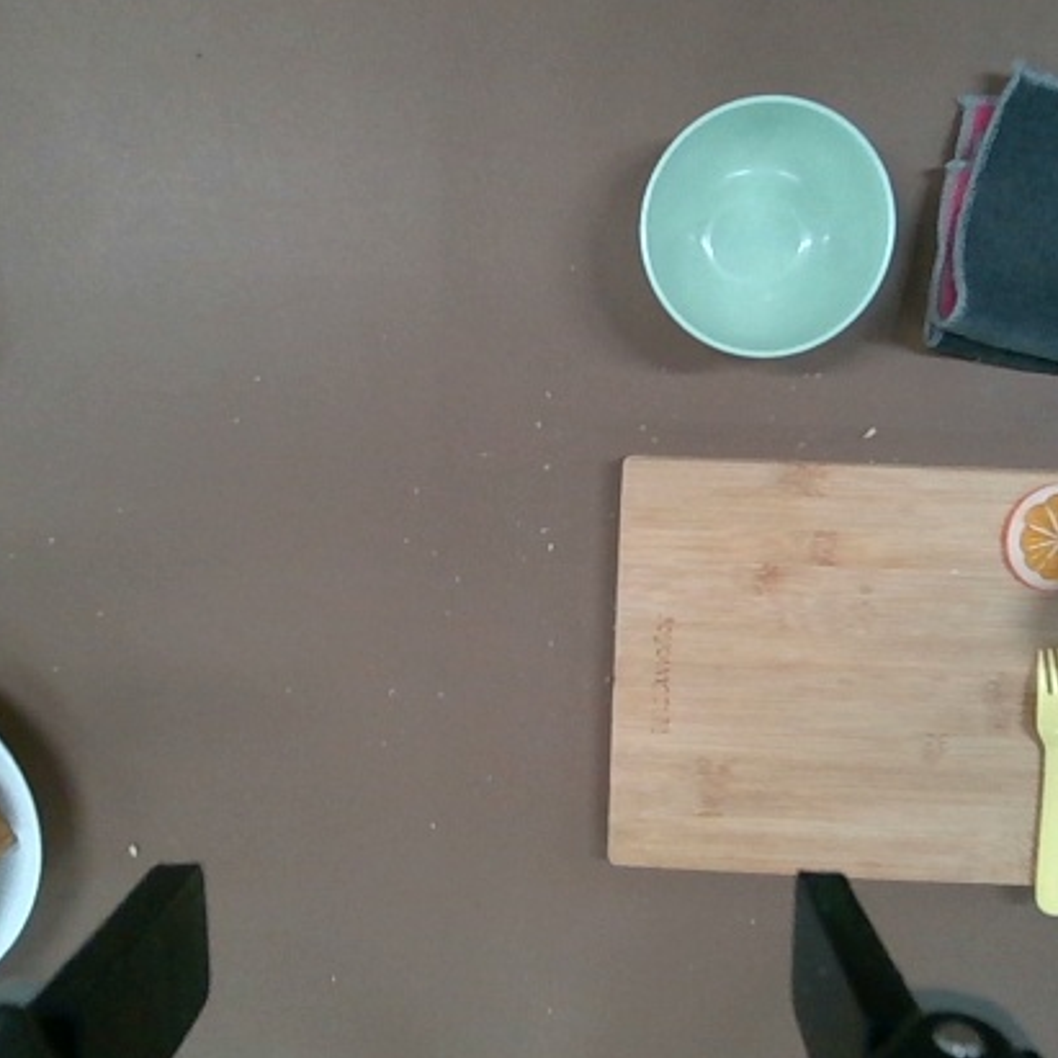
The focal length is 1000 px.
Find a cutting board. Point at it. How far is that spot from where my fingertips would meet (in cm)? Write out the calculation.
Where the fingertips would meet: pixel (509, 894), depth ≈ 16.4 cm
Cutting board: pixel (825, 680), depth ≈ 54.9 cm
Ahead = object depth − fingertip depth = 54.9 − 16.4 = 38.5 cm
Right of the fingertips ≈ 14.8 cm
Down from the fingertips ≈ 2.2 cm
Total distance = √(ahead² + right² + down²) = √(38.5² + 14.8² + 2.2²) = 41.3 cm
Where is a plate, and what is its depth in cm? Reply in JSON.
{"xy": [14, 814], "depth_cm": 58.2}
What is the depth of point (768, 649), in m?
0.548
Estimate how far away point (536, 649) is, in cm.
57.1
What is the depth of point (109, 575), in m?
0.578
